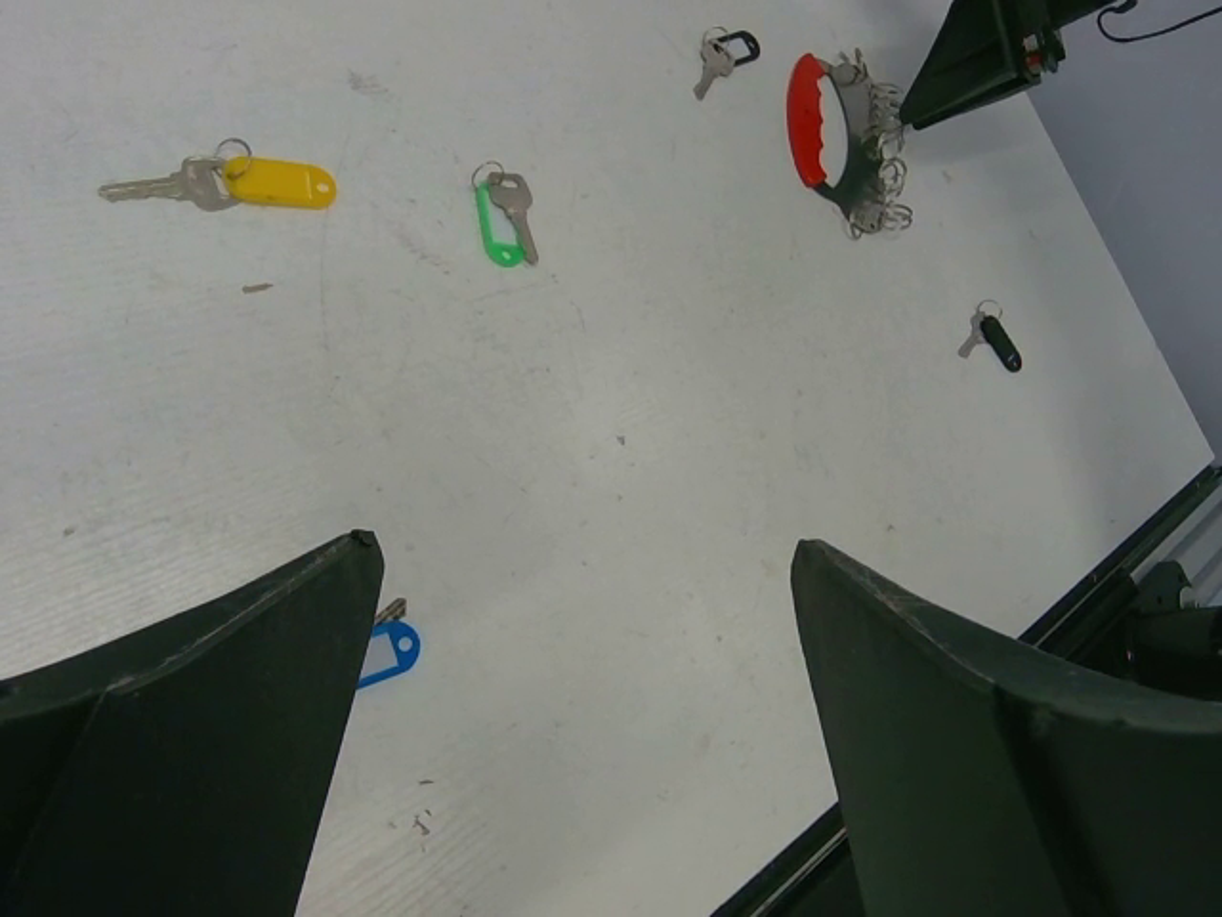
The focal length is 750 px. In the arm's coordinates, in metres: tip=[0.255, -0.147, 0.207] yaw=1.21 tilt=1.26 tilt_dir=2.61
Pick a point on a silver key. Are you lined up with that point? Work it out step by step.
Silver key: at (506, 190)
Where the gripper would land if it went straight down: (387, 640)
Error right in the picture ≈ 0.036 m
Error up in the picture ≈ 0.236 m
Picture right, in the arm's axes = (cos(yaw), sin(yaw)) = (cos(1.21), sin(1.21)) = (0.353, 0.936)
Picture up, in the arm's axes = (-sin(yaw), cos(yaw)) = (-0.936, 0.353)
Move = error right × picture right + error up × picture up = 0.036 × (0.353, 0.936) + 0.236 × (-0.936, 0.353) = (-0.208, 0.117) m
New position = tip + move = (0.255, -0.147) + (-0.208, 0.117) = (0.047, -0.030) m
Length of the move = √((-0.208)² + 0.117²) = 0.239 m
Lined up (within 0.02 m)? 0.239 ≥ 0.02, so no
